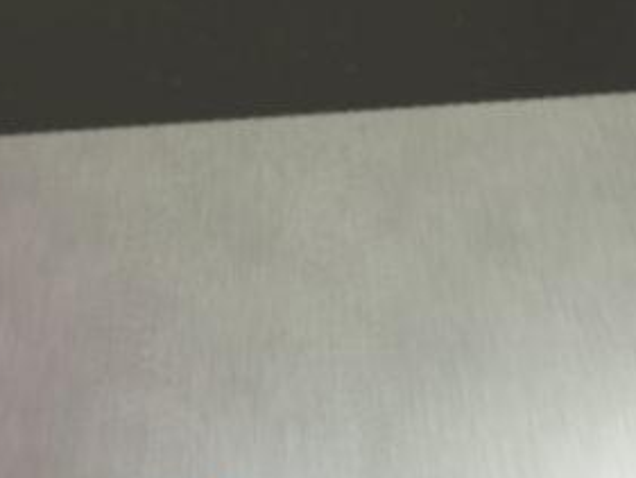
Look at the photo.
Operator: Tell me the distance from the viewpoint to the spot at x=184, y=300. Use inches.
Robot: 16.2 in.
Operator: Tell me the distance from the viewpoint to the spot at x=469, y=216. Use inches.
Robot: 17.4 in.
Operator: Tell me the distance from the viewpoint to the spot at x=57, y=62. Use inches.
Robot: 59.6 in.
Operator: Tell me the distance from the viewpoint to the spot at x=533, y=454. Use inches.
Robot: 14.2 in.
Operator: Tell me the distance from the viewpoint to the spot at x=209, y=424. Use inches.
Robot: 14.6 in.
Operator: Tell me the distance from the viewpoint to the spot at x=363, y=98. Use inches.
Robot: 56.4 in.
